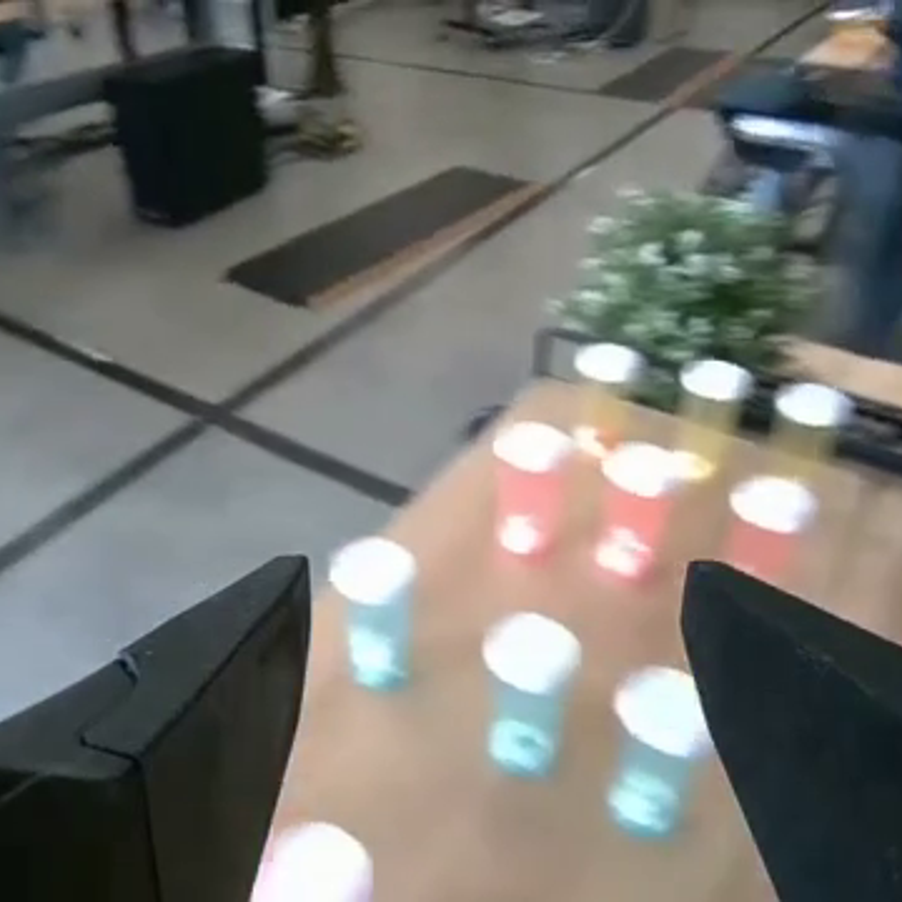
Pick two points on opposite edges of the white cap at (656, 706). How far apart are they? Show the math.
True size ≈ 2.6 cm
Endpoints: (646, 670), (671, 754)
Size in the image = √((671 - 646)² + (754 - 670)²) = 88 px
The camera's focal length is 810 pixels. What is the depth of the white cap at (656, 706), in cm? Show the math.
Depth = focal length × true size / size in the image = 810 × 2.6 / 88 = 23.9 cm
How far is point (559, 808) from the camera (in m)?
0.285
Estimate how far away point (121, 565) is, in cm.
175.6
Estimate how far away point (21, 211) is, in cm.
336.5
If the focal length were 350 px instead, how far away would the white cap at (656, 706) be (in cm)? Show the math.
Depth = focal length × true size / size in the image = 350 × 2.6 / 88 = 10.3 cm
